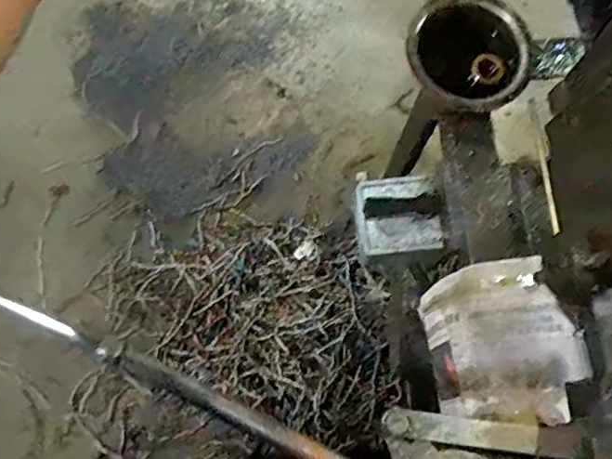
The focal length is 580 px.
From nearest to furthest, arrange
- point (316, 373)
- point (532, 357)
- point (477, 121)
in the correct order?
1. point (532, 357)
2. point (477, 121)
3. point (316, 373)

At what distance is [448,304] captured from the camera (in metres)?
0.650

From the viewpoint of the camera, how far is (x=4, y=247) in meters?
1.398

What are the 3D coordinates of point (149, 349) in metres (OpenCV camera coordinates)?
(-0.344, 0.264, 1.276)

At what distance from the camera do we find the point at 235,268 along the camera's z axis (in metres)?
1.303

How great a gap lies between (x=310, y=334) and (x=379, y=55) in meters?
0.825

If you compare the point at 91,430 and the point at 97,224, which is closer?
the point at 91,430

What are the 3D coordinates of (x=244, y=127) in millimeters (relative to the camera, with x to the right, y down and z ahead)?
(-154, -256, 1456)

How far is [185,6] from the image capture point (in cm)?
150.2

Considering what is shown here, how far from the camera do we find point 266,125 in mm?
1450

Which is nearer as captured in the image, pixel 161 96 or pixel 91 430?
pixel 91 430

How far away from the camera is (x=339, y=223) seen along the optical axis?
4.387 ft

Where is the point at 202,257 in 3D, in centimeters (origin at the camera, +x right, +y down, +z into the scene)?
(-23.5, 6.5, 132.7)

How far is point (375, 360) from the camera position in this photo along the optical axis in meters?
1.207

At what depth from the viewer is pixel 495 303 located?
58.9 cm

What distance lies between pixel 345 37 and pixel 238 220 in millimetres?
592

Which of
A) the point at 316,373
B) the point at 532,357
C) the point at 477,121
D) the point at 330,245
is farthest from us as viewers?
the point at 330,245

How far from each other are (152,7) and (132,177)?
0.463 m

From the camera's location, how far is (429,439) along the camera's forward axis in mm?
398

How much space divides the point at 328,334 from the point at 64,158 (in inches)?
29.18

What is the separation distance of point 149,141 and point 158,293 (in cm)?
37.8

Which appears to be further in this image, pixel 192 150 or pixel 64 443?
pixel 192 150

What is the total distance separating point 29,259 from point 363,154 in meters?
0.855
